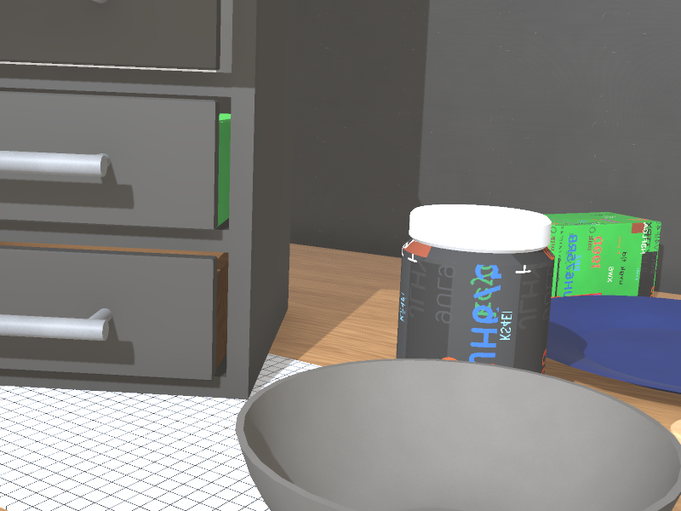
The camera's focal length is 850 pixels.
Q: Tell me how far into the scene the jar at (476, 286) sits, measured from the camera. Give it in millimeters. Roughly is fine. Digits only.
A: 413
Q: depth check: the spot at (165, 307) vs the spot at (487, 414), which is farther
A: spot at (165, 307)
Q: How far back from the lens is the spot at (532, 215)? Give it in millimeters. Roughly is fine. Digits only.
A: 443
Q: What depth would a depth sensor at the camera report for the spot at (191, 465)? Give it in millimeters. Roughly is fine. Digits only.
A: 404
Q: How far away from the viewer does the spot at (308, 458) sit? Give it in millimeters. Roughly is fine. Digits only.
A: 358
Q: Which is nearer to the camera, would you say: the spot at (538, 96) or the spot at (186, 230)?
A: spot at (186, 230)
